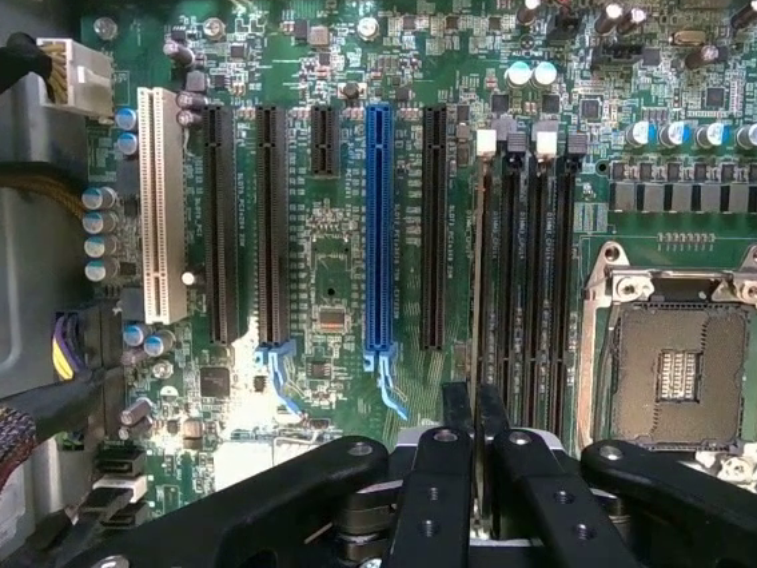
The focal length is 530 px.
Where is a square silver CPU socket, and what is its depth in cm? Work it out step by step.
Location: (682, 362)
Opposite edges: (677, 451), (681, 269)
Span in pixels = sqrt((681 - 677)**2 + (451 - 269)**2) = 182 px
Physical span ~ 7.2 cm
Distance = focal length * physical span / span in pixels = 530 * 7.2 / 182 = 21.0 cm
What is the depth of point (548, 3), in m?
0.189
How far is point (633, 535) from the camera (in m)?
0.098
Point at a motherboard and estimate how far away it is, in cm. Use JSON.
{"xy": [334, 262], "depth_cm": 20.2}
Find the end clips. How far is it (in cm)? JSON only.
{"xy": [486, 139], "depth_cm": 18.0}
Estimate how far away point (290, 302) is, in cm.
20.4
